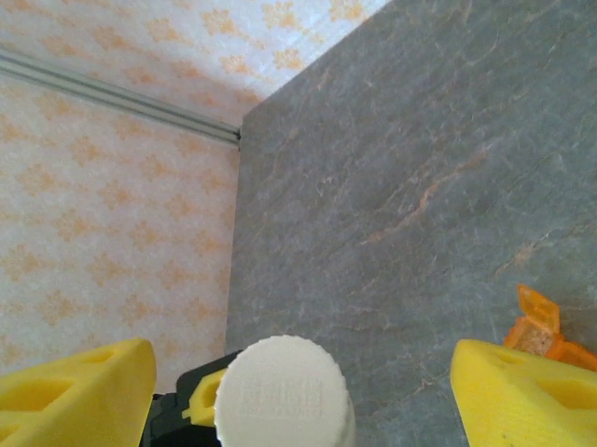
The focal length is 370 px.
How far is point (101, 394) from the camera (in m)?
0.070
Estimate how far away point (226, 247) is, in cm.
81.6
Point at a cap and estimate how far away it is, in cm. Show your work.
Pixel: (284, 391)
Edge pixels: (216, 391), (348, 391)
Size in pixels = 348 - 216 = 132 px
Actual size ≈ 4.1 cm
Distance = focal length · actual size / size in pixels = 370 · 4.1 / 132 = 11.5 cm
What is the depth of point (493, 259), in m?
0.316
